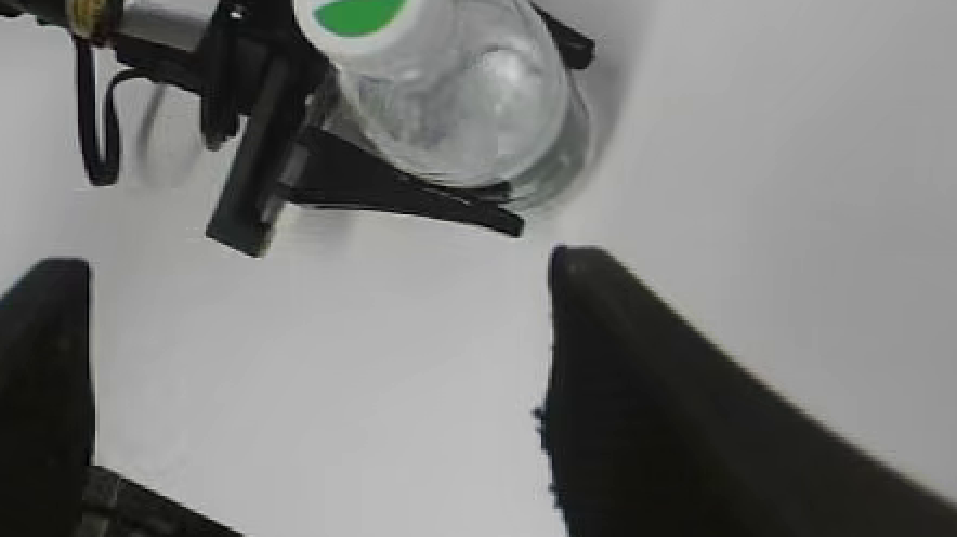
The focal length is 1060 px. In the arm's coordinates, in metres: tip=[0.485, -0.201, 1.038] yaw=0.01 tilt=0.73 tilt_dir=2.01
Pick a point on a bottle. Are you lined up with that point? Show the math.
Bottle: pixel (466, 98)
Where the gripper would land if lowered vertically: (579, 348)
Gap right in the picture ≈ -0.009 m
Gap up in the picture ≈ 0.060 m
Picture right, in the arm's axes = (cos(yaw), sin(yaw)) = (cos(0.01), sin(0.01)) = (1.000, 0.010)
Picture up, in the arm's axes = (-sin(yaw), cos(yaw)) = (-0.010, 1.000)
Move = gap right × picture right + gap up × picture up = -0.009 × (1.000, 0.010) + 0.060 × (-0.010, 1.000) = (-0.010, 0.060) m
Target = tip + move = (0.485, -0.201) + (-0.010, 0.060) = (0.475, -0.141) m
Distance to move = √((-0.010)² + 0.060²) = 0.061 m
Lined up (within 0.02 m)? 0.061 ≥ 0.02, so no
